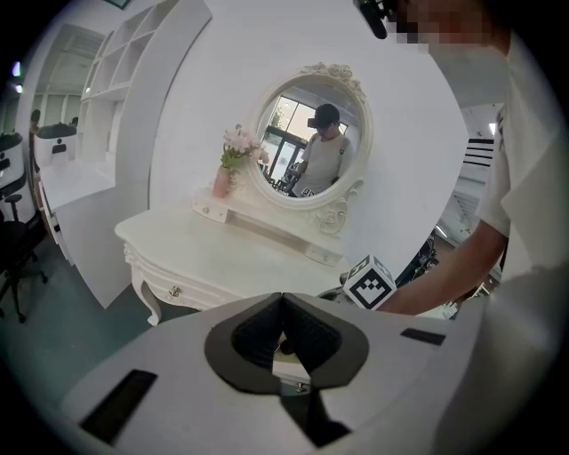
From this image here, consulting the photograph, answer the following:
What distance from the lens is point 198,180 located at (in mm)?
615

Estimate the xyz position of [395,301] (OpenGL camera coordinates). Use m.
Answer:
(0.202, -0.132, -0.183)

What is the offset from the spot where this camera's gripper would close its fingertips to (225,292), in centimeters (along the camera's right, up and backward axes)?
(-15.9, -11.5, -20.6)

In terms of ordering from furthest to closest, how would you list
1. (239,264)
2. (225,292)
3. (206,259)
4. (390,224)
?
(390,224), (239,264), (206,259), (225,292)

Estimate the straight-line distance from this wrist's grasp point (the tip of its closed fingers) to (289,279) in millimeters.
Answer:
345

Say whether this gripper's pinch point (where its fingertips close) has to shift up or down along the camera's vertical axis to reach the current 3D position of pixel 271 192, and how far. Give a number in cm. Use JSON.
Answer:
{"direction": "up", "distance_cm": 22.1}

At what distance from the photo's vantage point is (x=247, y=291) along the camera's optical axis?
0.333 meters

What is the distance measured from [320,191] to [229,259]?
480 mm

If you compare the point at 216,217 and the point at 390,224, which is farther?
the point at 390,224

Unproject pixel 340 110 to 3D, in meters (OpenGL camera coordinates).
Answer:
(0.255, 0.524, -0.453)

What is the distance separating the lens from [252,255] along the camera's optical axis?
465 millimetres

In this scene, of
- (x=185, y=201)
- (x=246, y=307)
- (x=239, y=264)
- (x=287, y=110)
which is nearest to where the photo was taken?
(x=246, y=307)

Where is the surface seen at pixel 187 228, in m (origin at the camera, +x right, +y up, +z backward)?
(-0.350, 0.000, -0.429)

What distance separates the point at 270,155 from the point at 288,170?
0.105m

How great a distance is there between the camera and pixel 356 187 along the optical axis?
1.857 feet

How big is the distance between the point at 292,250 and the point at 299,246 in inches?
1.52

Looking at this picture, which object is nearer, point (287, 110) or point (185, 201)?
point (287, 110)

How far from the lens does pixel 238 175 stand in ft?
1.857

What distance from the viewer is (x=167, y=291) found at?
32.0 cm

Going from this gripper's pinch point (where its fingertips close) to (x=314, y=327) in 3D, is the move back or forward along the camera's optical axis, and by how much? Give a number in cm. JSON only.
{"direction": "back", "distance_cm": 4.2}

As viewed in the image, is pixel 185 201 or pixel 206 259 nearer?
pixel 206 259

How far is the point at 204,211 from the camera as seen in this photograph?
520 mm

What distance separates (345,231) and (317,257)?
0.754 ft

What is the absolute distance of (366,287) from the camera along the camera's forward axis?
18.7 cm

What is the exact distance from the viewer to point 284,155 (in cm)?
56.5

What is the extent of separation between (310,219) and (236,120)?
57.7 centimetres

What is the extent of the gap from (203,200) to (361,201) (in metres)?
0.730
